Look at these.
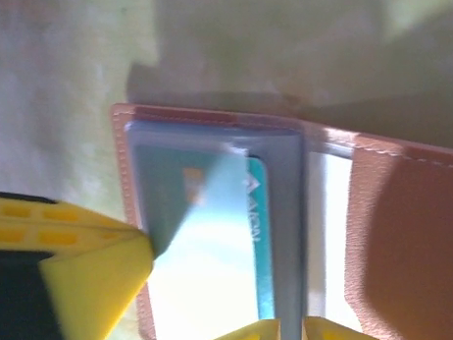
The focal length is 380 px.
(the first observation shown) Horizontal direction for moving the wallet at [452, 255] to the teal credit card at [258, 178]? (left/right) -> Left.
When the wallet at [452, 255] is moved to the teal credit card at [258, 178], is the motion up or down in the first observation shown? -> Up.
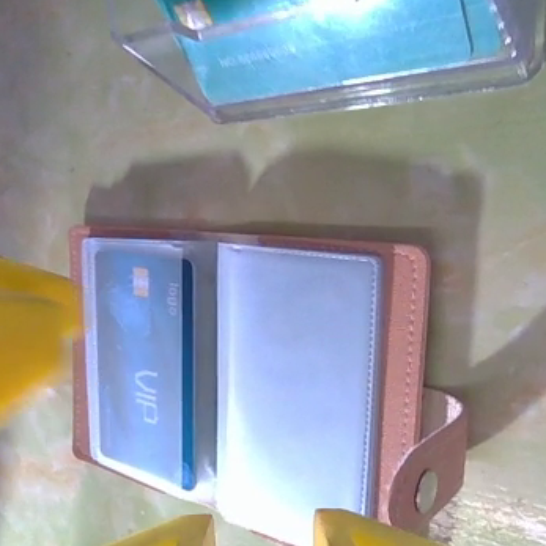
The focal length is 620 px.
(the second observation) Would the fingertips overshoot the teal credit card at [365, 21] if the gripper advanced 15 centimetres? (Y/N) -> Y.
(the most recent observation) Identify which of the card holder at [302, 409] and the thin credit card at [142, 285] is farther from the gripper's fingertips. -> The thin credit card.
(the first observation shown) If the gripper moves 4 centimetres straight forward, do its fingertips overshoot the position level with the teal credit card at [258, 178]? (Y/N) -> Y.
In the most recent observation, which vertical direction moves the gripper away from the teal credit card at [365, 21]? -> Down.
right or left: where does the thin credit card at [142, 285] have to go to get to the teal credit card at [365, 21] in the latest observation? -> Right.
